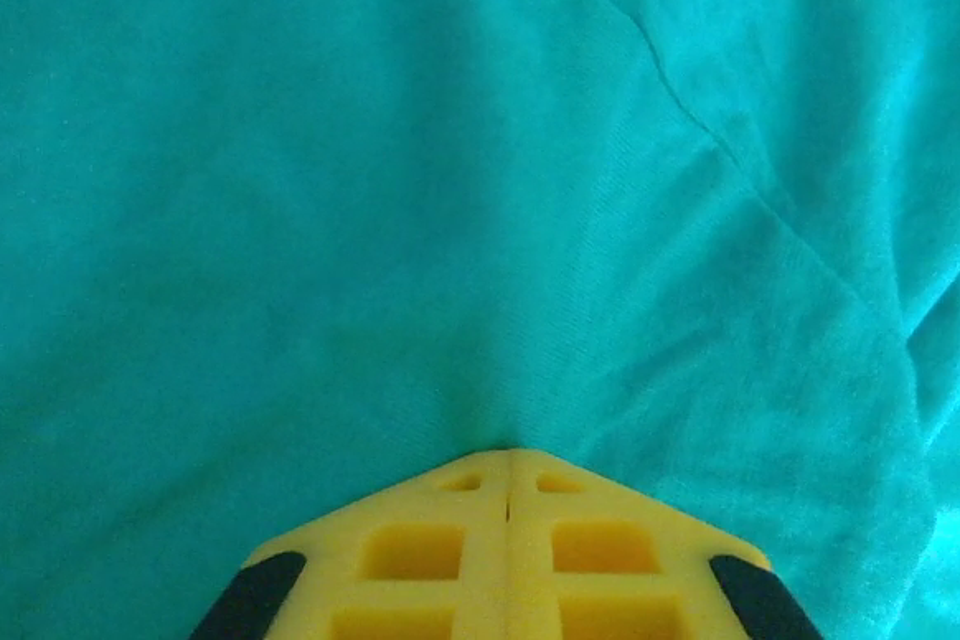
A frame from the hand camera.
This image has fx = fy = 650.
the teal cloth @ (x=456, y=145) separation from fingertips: 4.9 centimetres.
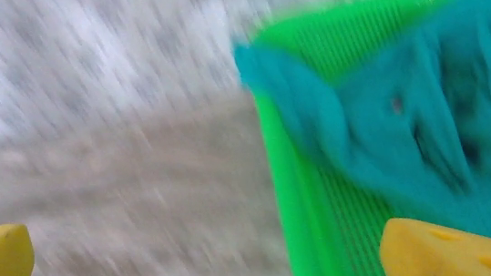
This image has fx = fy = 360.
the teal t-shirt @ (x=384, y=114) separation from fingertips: 31.8 centimetres.
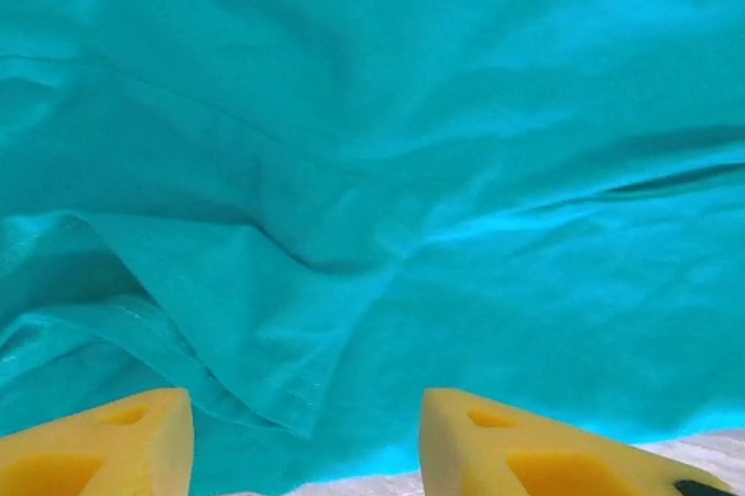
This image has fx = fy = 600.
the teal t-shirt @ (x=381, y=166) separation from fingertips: 11.4 centimetres.
